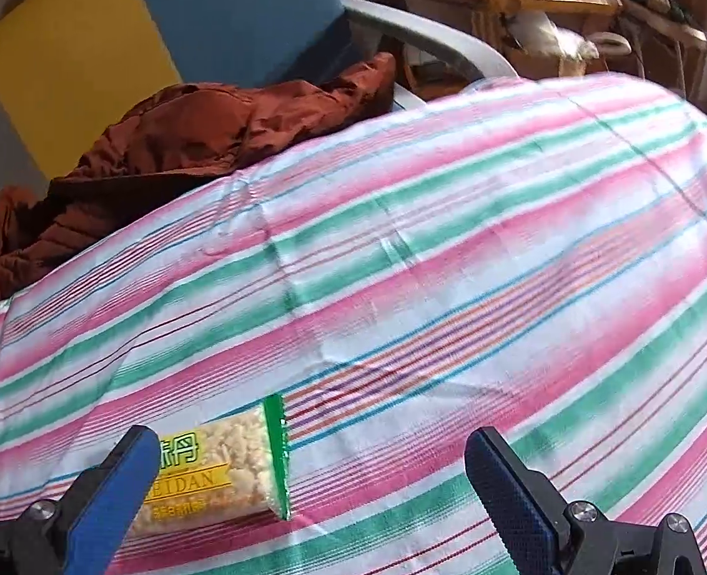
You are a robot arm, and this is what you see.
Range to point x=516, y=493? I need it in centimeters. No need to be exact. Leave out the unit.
8
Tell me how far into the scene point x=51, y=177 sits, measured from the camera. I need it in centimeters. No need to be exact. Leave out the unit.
64
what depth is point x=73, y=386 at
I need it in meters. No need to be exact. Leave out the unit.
0.21
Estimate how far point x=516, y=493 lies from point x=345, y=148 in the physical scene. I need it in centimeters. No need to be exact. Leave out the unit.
29
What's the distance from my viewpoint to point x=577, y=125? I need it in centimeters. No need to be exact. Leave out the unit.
29
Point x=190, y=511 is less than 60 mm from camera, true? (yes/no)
No
